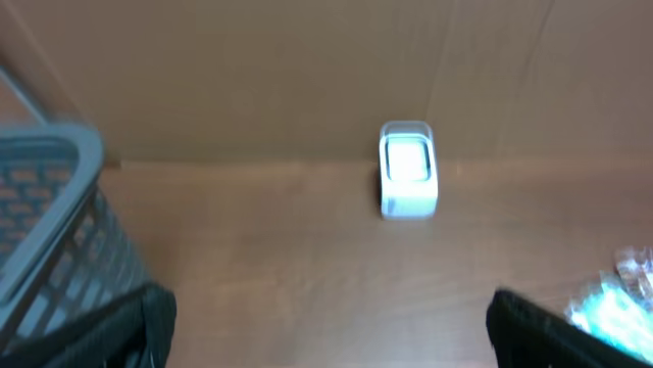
So how far away from us is the grey basket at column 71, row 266 in this picture? Tell me briefly. Roughly 25.6 cm from the viewpoint.
Which direction and how far sideways to align the fingertips with the grey basket? Tell me briefly. Approximately 20.0 cm to the left.
